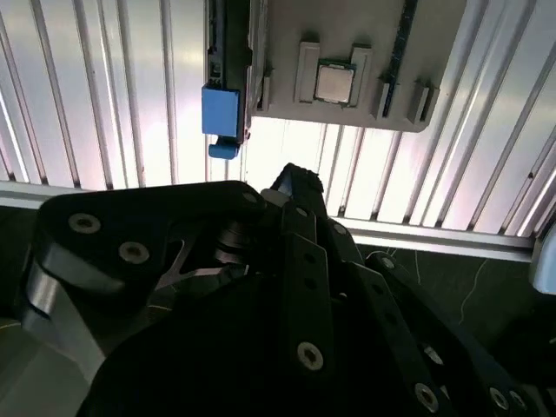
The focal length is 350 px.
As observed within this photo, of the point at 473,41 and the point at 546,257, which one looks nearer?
the point at 473,41

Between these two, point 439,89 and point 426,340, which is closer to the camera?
point 426,340

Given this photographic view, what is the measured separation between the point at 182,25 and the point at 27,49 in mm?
159

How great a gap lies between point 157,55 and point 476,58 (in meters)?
0.304

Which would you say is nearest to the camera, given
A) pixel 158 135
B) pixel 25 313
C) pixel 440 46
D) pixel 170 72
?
pixel 25 313

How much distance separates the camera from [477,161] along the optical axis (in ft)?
1.228

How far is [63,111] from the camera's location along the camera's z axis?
0.368 m

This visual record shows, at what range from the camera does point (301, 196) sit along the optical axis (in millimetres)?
141

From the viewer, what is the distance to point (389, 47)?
1.021 ft

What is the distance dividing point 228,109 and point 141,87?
0.202 meters

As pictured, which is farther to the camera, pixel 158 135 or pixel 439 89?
pixel 158 135

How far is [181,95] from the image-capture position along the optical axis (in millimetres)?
352

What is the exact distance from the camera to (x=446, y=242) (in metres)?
0.431

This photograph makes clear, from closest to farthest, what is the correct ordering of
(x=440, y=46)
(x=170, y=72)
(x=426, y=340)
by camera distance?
(x=426, y=340) < (x=440, y=46) < (x=170, y=72)

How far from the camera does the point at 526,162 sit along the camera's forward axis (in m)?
0.372

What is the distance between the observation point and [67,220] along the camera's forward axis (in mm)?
71

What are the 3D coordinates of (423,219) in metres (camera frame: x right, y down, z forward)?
(0.179, 0.015, 0.417)

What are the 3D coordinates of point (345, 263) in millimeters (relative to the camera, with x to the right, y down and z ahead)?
(21, 17, 105)

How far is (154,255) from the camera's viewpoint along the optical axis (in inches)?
2.91

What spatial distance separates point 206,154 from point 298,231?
0.297m

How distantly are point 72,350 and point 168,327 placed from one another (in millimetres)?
22

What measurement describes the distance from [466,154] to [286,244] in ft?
1.148

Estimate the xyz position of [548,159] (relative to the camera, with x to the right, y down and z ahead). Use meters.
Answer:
(0.295, -0.052, 0.369)
